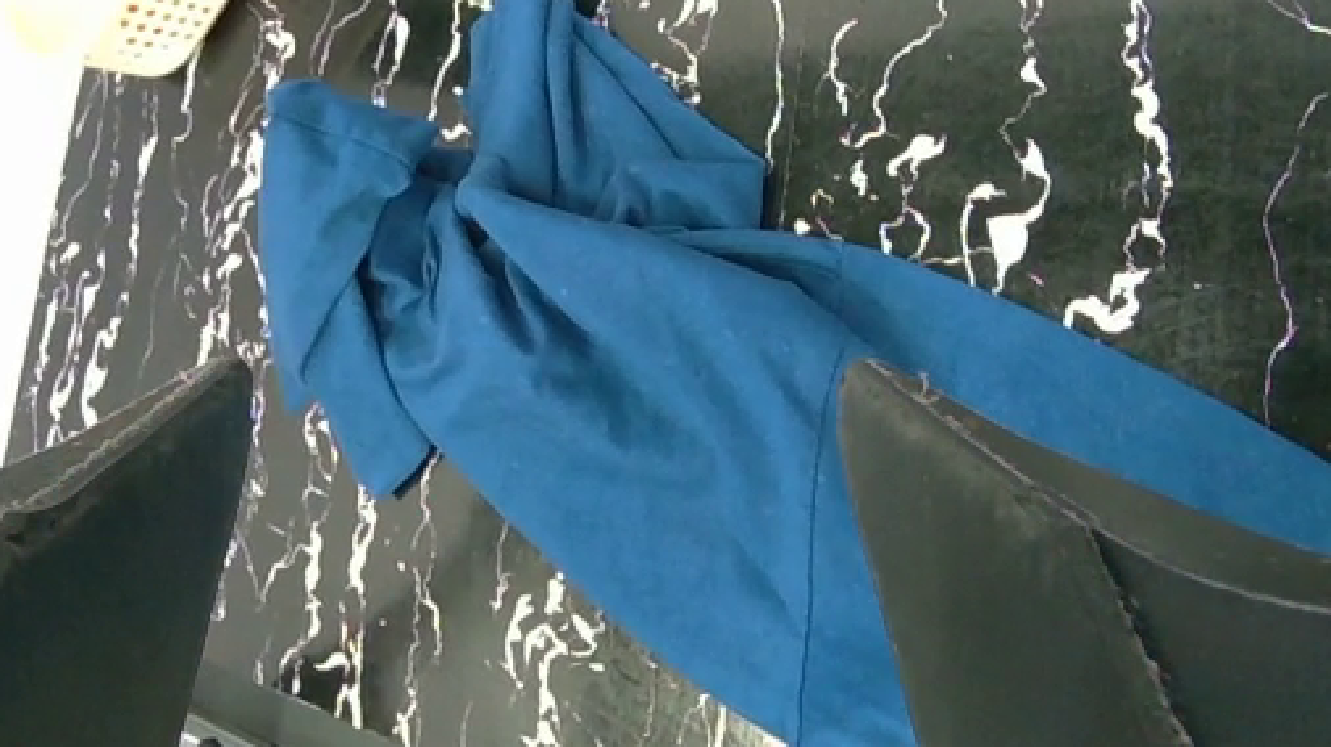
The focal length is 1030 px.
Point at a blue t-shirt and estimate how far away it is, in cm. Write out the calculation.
Position in the image: (622, 374)
Edges: (632, 630), (877, 250)
Apparent span = √((877 − 632)² + (630 − 250)²) = 452 px
True span ≈ 18.3 cm
Distance from the camera = focal length × true span ÷ apparent span = 1030 × 18.3 ÷ 452 = 41.7 cm
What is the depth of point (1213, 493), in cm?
31.8
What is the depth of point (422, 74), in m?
0.57
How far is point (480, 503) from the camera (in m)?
0.49
